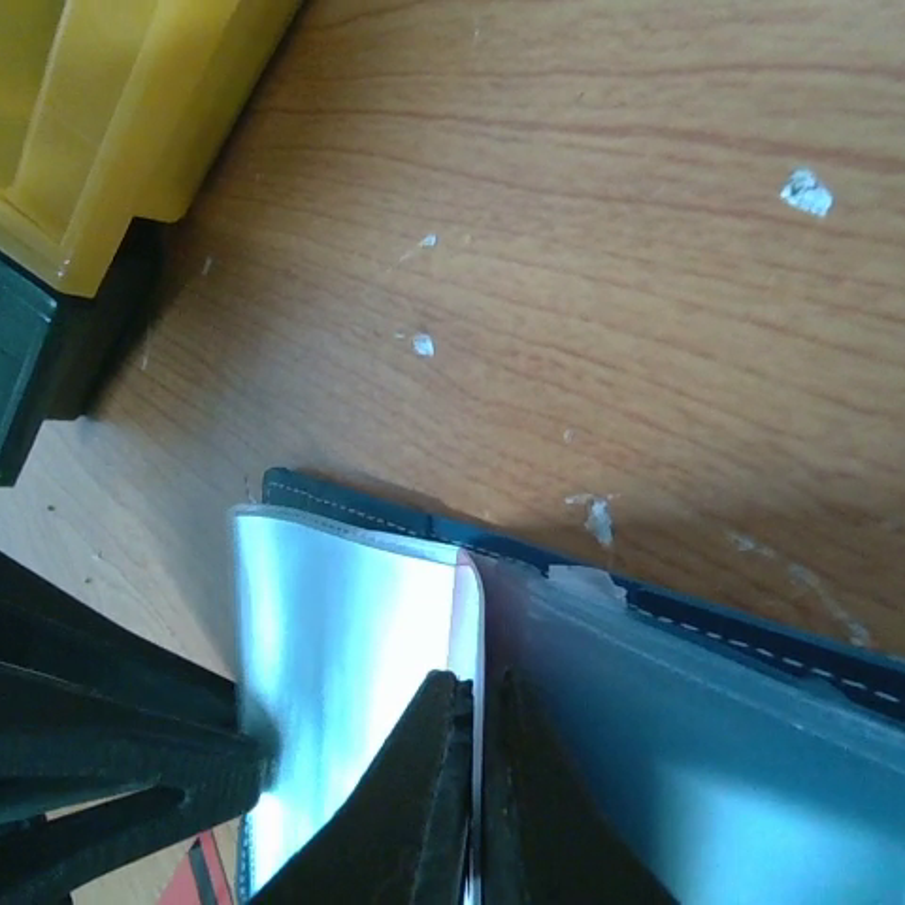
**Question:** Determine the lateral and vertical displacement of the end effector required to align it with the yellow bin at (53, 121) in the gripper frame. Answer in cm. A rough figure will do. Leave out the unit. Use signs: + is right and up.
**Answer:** [-10, 6]

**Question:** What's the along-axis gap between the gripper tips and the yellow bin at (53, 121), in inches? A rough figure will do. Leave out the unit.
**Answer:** 4

